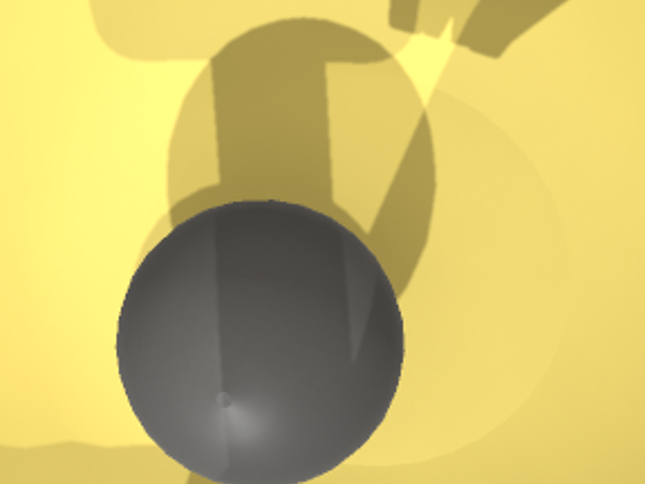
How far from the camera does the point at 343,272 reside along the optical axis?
0.172 metres

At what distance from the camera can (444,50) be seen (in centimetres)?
18.9

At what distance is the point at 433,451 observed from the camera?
0.685 ft

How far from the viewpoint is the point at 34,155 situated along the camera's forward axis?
0.196 metres

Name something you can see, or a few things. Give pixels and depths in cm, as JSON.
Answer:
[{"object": "ball", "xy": [260, 343], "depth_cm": 16.4}, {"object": "bowl", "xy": [437, 68], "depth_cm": 19.0}]

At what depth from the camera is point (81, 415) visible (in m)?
0.210

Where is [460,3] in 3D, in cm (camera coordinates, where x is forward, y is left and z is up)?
(18.4, -2.0, 3.5)

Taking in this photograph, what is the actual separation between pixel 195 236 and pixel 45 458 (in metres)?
0.057

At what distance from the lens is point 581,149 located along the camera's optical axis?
18.9 centimetres

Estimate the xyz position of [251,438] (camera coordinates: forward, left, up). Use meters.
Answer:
(0.167, 0.010, -0.026)

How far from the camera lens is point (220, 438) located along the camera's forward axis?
16.8 centimetres

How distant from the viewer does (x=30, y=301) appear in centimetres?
20.5
